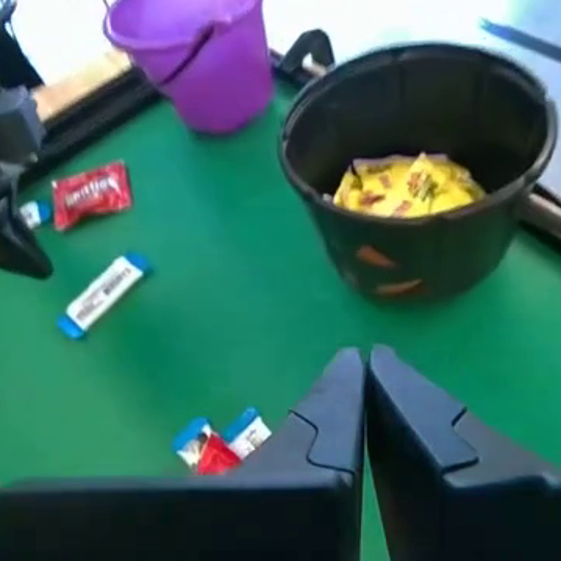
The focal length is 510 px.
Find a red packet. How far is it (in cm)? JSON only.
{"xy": [94, 192], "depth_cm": 54.1}
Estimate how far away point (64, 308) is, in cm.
47.5
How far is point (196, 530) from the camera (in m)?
0.035
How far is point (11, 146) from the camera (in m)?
0.335
